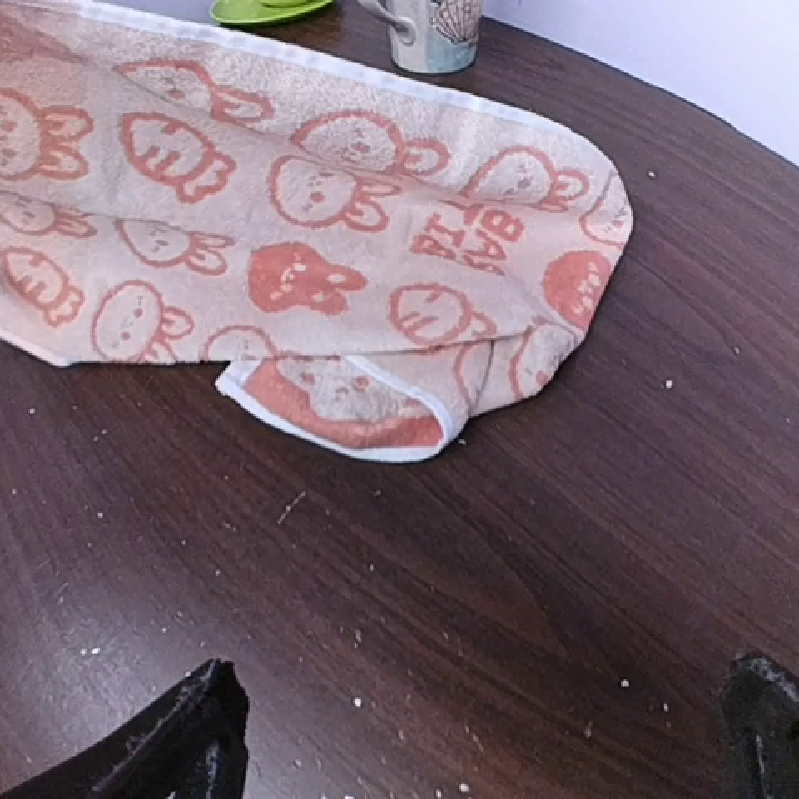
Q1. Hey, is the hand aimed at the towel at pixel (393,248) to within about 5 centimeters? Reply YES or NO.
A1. NO

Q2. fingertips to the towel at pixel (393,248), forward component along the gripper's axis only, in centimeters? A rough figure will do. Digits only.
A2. 22

